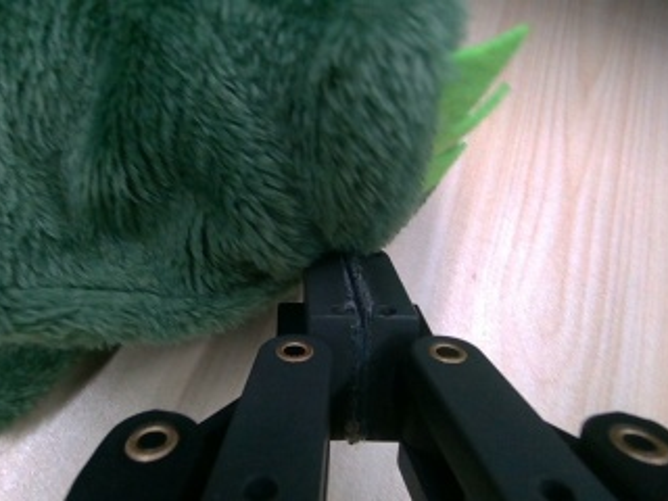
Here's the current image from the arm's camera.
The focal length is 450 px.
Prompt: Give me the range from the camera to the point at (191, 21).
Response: 72 millimetres

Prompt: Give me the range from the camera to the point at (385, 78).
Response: 72 millimetres

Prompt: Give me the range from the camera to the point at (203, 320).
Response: 88 millimetres

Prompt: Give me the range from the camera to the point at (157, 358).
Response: 111 millimetres

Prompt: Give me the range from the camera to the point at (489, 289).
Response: 138 millimetres

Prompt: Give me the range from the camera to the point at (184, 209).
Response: 82 millimetres

